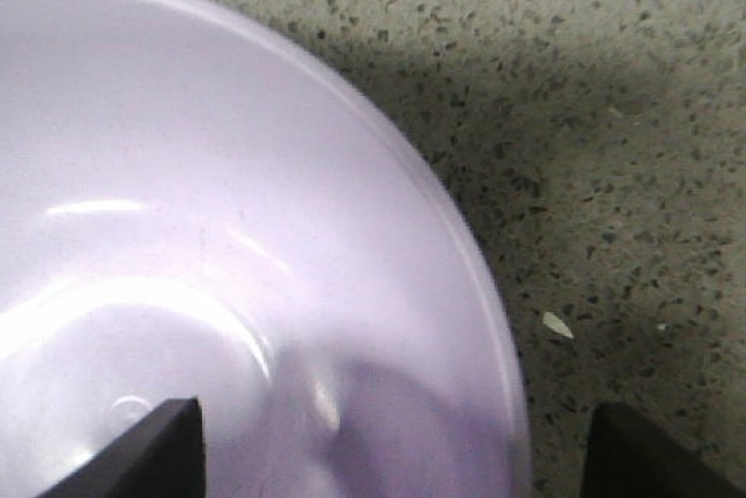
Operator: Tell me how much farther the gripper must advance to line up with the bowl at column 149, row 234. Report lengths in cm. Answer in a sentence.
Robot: In the pointing direction, the distance still to close between the jaws and the bowl at column 149, row 234 is 4.1 centimeters.
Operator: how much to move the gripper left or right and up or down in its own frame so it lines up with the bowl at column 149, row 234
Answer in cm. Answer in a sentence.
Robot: Aligning the claw with the bowl at column 149, row 234 in the gripper frame takes 5.0 centimeters left and 2.4 centimeters up.
